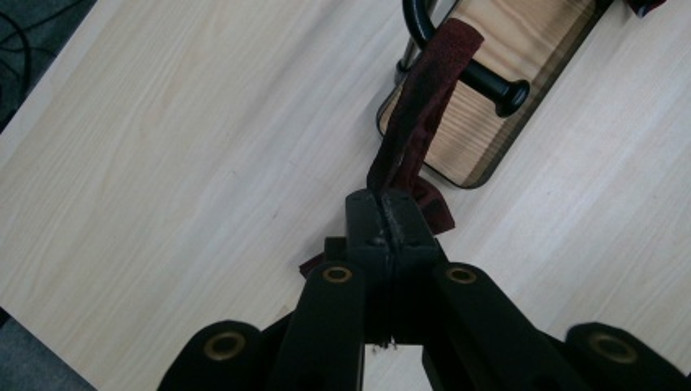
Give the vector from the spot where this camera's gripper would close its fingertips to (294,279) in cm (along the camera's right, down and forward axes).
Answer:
(-5.4, 6.4, 19.0)

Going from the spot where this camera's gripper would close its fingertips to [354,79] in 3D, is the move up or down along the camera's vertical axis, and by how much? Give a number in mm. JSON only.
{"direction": "up", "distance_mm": 108}

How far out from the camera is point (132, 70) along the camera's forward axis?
31.9 centimetres

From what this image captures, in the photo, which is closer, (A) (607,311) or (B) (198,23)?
(A) (607,311)

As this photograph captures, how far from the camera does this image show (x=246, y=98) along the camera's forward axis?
31.0 cm

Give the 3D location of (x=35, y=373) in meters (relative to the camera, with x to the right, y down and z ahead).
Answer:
(-0.881, 0.505, 0.999)

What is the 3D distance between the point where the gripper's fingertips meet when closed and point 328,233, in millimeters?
192

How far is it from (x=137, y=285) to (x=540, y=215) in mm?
353

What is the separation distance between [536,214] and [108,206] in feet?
1.225

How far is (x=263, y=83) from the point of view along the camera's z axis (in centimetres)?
30.9

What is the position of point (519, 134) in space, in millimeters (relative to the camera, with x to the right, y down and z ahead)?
(144, -51, 293)

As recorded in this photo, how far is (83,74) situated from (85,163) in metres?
0.083

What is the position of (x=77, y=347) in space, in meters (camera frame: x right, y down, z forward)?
(-0.243, 0.138, 0.318)

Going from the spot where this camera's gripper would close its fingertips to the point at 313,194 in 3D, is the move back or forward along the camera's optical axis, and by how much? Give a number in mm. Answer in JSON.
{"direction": "forward", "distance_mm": 190}

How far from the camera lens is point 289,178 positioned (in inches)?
12.02

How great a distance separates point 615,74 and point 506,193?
13.3cm

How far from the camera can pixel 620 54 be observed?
0.290 m

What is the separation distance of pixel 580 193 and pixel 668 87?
0.365 ft

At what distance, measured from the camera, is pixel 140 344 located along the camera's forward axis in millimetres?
312

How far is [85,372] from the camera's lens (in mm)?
317

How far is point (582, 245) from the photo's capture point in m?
0.288

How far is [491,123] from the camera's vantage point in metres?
0.286

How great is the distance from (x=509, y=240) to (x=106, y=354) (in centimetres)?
36.6
